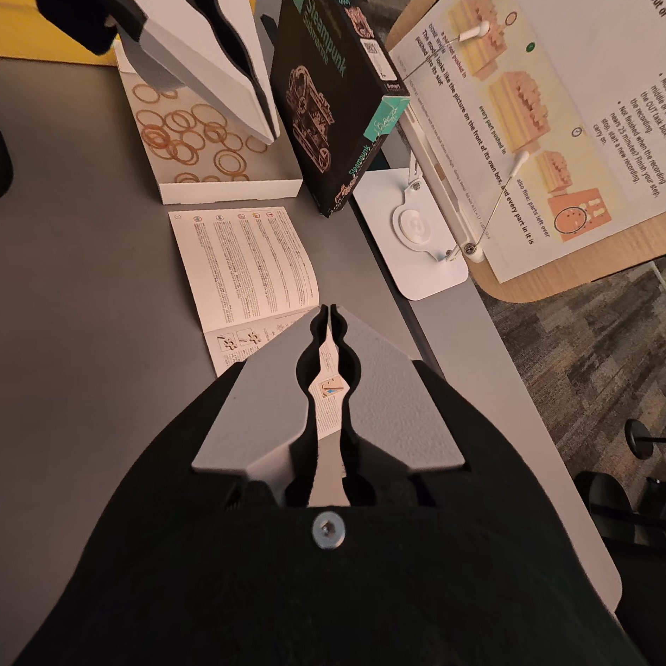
Q: Find the distance between the open instruction leaflet at pixel <247, 261> and the camera. In m, please. Roughly is fine.
A: 0.33 m
Q: Estimate the true distance between the dark kit box at pixel <335, 105> and the open instruction leaflet at pixel <247, 261>. In m, please. Roughly is fine.
A: 0.19 m
Q: Based on this photo, what's the distance between the point at <633, 68> and the shallow white tray at pixel <229, 185> (m)? Roughly is fine.
A: 0.37 m
Q: Would you say the dark kit box at pixel <335, 105> is behind the point at <175, 73>, depth-wise, from the camera's view? Write 1 for yes and 0 for no.
A: 1
Q: Depth of the shallow white tray at pixel <229, 185> from the viewer (m)? Roughly is fine.
A: 0.33 m
Q: The point at <395, 268> and the point at <348, 123>: distance (m)? Roughly is fine.
A: 0.20 m
